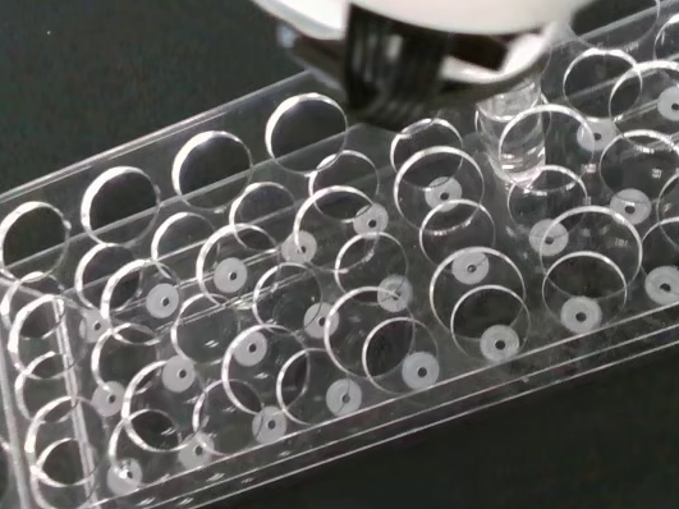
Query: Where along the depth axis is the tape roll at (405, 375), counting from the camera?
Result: I can't see the tape roll here.
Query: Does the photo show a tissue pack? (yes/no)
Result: no
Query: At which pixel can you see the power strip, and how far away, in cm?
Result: I'd need a view that shows the power strip, and this one doesn't.
